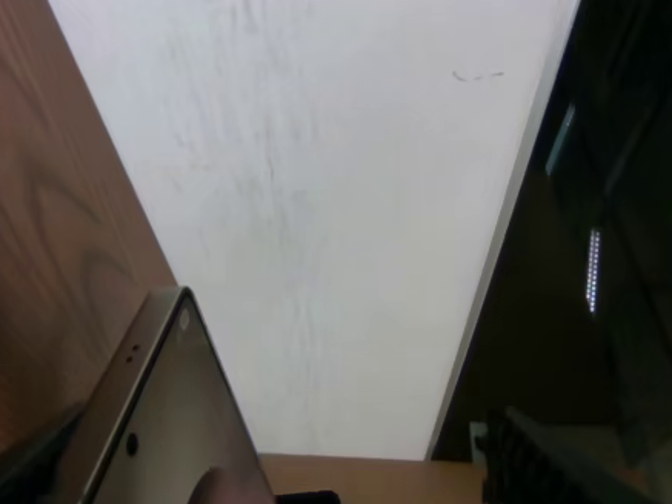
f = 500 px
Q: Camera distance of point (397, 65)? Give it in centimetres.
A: About 37.0 cm
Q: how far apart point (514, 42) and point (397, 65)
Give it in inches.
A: About 3.2 in
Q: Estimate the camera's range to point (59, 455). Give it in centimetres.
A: About 7.4 cm
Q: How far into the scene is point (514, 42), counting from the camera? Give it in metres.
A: About 0.353 m
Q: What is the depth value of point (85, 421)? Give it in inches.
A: About 3.2 in
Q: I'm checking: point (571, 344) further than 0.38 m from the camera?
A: Yes
